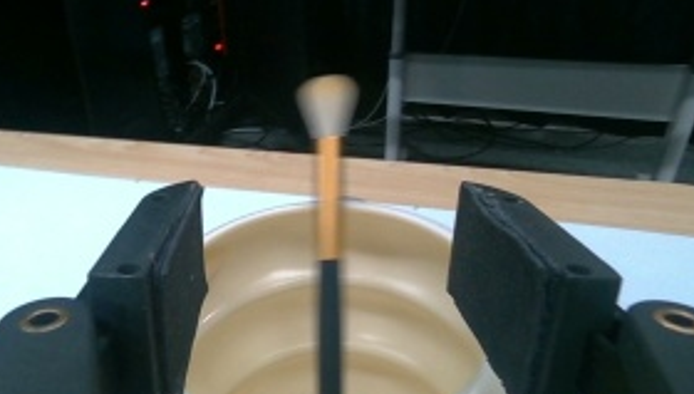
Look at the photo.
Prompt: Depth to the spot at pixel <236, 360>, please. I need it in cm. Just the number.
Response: 16.5

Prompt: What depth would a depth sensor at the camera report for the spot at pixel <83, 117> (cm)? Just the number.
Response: 140.7

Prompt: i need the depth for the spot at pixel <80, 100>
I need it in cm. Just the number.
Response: 138.4

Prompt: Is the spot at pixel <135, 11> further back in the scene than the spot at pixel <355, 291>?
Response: Yep.

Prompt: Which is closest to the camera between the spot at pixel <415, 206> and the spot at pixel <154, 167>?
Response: spot at pixel <415, 206>

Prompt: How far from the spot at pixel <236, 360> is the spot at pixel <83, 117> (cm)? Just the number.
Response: 144.5

